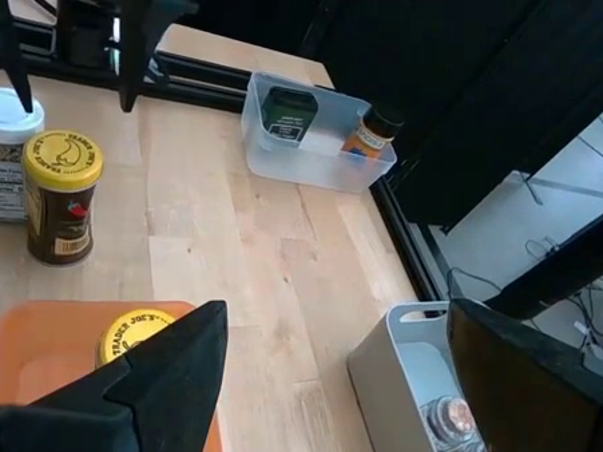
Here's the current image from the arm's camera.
<question>Compared with the jaws, is the yellow-lidded jar seen at (139, 322) on the left or the right?</question>
<answer>left</answer>
<question>To get the tool pointing straight at the dark lid seen at (383, 119), which way do I go and by how much in meters? No need to be exact. Digits only. Positive means left and up.</question>
<answer>[-0.09, +0.01]</answer>
<question>Compute the distance along the gripper's forward axis from the finger tips to the dark lid seen at (383, 119). (in meters) No need to be exact. Digits only.</question>
<answer>0.43</answer>
<question>Suppose you drive the end effector forward by 0.2 m. Would you still come up short of the yellow-lidded jar seen at (139, 322)? (Y/N)</question>
<answer>N</answer>
